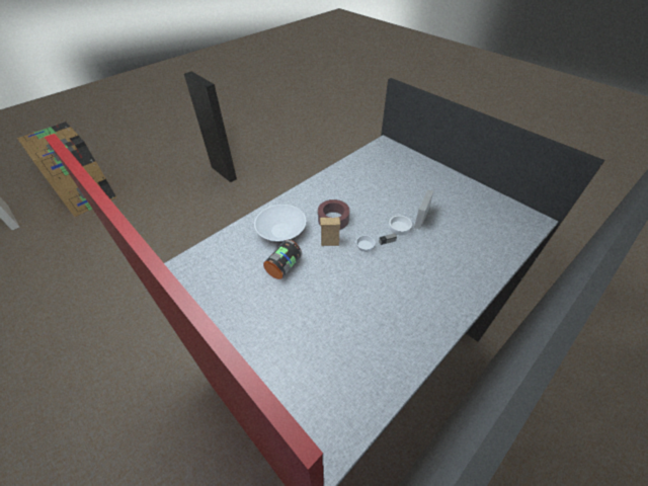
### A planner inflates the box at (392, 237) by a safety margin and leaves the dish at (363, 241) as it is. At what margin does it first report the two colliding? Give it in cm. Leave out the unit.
2

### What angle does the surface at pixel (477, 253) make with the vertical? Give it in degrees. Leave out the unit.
90

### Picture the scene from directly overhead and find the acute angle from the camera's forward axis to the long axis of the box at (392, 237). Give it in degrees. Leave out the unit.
72

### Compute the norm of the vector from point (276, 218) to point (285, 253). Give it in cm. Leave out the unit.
23

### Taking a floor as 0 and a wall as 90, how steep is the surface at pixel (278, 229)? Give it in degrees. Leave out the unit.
1

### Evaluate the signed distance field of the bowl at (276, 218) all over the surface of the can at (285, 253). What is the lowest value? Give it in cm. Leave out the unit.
1

